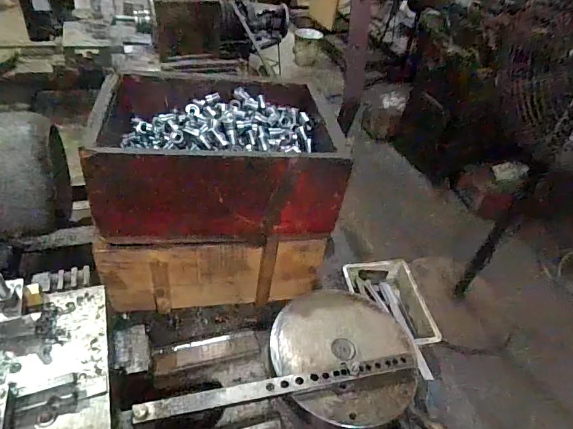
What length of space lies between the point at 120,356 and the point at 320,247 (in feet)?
1.10

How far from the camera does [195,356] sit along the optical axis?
1.747ft

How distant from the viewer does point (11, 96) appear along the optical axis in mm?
1149

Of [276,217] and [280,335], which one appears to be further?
[276,217]

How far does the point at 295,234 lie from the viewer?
2.085 ft

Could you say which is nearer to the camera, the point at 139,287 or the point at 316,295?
the point at 316,295

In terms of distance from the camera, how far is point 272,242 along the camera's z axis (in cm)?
63.3

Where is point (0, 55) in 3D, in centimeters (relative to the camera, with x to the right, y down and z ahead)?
(-78.5, -43.5, 110.1)

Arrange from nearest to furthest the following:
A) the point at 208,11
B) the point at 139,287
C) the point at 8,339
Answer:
the point at 8,339
the point at 139,287
the point at 208,11

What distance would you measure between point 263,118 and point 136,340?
0.38 m

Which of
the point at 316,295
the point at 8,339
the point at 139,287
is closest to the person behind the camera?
the point at 8,339

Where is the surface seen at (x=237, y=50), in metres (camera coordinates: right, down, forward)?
(-0.149, -0.493, 1.236)

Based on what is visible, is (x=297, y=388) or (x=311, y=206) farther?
(x=311, y=206)

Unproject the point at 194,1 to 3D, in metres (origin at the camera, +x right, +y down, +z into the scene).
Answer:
(-0.258, -0.597, 1.151)

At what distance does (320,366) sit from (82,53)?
951mm

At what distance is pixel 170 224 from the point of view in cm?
58.8

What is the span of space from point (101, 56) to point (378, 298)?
871mm

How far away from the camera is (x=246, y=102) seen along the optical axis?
68.8 centimetres

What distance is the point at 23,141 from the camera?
56.2 centimetres

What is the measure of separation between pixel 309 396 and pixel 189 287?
0.942ft

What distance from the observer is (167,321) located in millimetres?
686

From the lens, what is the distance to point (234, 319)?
2.355 ft

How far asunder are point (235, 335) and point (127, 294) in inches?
8.52
